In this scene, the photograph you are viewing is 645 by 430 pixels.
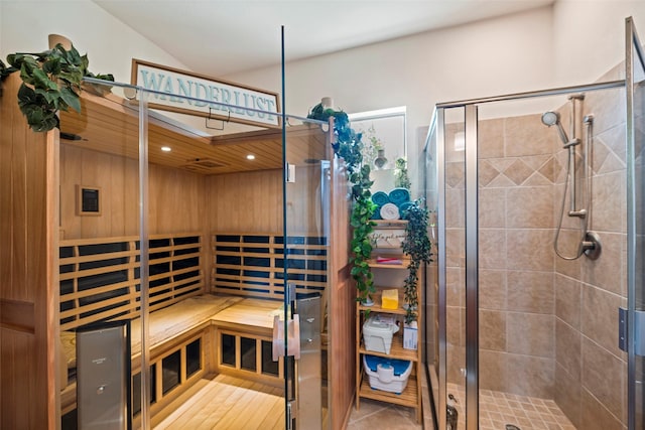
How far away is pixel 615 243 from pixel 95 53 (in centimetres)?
331

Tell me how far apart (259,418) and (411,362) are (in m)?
1.10

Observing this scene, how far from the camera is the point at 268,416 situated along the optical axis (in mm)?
1629

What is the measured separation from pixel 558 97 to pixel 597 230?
36.4 inches

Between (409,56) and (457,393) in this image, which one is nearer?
(457,393)

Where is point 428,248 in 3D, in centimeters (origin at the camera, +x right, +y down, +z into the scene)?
(71, 22, 160)

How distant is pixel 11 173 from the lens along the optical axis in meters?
1.00

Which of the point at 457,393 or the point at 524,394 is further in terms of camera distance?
the point at 524,394

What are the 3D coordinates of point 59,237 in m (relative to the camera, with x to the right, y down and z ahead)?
(-1.10, 0.09, 1.01)

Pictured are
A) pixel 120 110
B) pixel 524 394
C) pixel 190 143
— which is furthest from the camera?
pixel 524 394

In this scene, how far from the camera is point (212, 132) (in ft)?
4.56

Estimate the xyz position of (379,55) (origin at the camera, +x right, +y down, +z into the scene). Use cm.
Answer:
(48, -134, 203)

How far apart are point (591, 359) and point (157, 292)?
2.52 meters

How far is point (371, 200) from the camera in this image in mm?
1753

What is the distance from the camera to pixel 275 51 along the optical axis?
86.4 inches

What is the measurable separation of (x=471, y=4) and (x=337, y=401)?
2.72 m

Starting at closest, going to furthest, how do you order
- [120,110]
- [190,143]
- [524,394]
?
1. [120,110]
2. [190,143]
3. [524,394]

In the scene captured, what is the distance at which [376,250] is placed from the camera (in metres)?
1.96

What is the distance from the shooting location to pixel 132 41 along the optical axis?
6.13 feet

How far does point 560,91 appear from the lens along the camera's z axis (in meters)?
1.20

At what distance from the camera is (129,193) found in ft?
4.02

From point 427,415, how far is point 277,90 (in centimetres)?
290

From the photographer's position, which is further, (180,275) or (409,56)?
(409,56)
